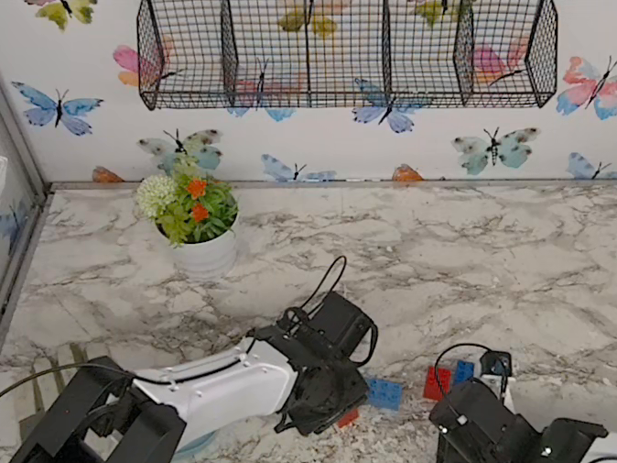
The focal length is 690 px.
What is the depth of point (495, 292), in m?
1.088
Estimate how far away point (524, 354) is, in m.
1.018
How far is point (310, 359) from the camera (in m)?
0.686
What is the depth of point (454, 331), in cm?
104.5
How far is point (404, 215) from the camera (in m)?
1.194
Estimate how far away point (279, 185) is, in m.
1.259
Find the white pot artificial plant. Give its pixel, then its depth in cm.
(200, 217), 99.2 cm
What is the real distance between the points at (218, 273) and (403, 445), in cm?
39.1
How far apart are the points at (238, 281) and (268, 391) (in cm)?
48.6
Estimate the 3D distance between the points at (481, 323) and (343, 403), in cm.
31.3
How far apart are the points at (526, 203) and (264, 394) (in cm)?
74.5
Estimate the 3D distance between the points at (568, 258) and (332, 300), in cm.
54.0
